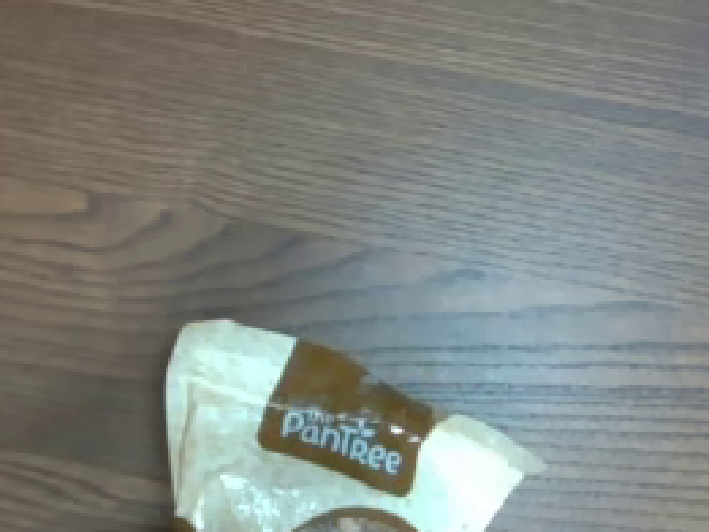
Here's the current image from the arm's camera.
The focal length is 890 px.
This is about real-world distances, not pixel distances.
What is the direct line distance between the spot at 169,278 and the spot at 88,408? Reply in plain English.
Around 70 millimeters.
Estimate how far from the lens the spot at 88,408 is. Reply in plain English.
Depth: 398 millimeters.
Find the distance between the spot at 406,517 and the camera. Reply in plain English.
About 364 millimeters.
